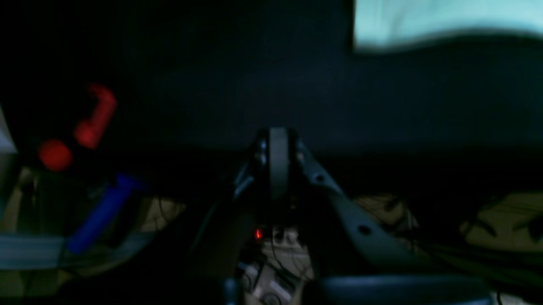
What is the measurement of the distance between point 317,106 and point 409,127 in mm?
71

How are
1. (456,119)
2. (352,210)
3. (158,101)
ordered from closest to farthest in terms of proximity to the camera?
(352,210), (456,119), (158,101)

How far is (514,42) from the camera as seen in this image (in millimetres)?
162

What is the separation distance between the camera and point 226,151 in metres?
0.204

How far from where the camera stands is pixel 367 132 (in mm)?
178

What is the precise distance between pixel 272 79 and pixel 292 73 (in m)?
0.018

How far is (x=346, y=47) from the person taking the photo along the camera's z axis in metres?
0.194

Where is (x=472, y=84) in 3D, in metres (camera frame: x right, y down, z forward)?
(0.142, -0.051, 0.164)

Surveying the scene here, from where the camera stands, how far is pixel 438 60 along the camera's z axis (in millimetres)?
173

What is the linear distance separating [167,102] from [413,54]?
0.735ft

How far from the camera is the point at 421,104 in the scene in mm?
172

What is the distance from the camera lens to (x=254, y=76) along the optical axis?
21.2 centimetres

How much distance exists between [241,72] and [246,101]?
1.21 inches

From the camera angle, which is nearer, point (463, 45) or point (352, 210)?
point (352, 210)

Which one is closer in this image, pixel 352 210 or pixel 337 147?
pixel 352 210

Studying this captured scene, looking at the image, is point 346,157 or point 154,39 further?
point 154,39

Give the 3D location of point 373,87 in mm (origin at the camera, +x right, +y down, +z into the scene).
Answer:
(77, -54, 182)

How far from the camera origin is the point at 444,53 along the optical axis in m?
0.173

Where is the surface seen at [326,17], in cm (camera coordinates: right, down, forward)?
(4.4, -12.2, 20.4)

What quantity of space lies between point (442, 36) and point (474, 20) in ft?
0.081

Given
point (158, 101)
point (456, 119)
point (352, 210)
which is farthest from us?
point (158, 101)

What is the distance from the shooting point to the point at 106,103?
238mm

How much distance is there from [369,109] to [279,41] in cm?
10.3
